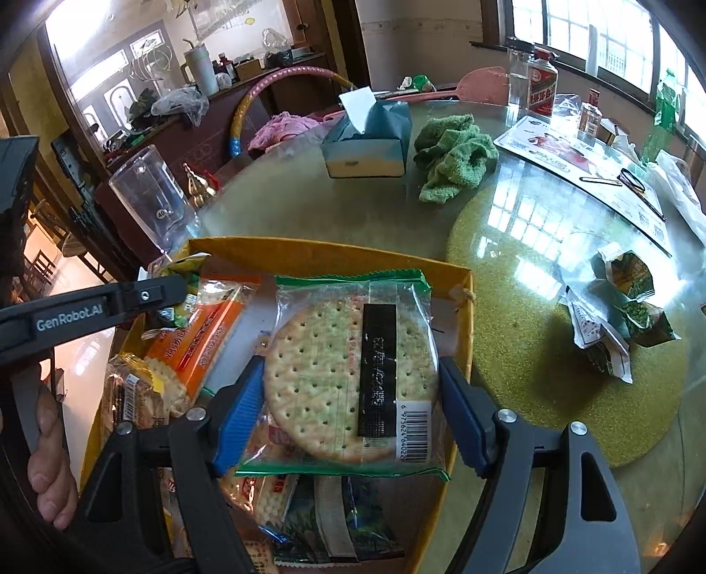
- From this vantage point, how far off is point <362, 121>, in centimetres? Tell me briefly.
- Point <362, 121> has a depth from the camera of 24.9 centimetres.
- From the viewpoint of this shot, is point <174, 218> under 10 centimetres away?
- nope
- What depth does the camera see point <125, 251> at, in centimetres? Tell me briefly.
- In camera coordinates, point <125, 251> has a depth of 85.7 centimetres.
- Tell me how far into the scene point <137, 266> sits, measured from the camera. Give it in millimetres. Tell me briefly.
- In camera coordinates, point <137, 266> has a depth of 933 millimetres.
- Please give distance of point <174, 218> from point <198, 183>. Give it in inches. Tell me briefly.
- Point <174, 218> and point <198, 183> are 3.4 inches apart.
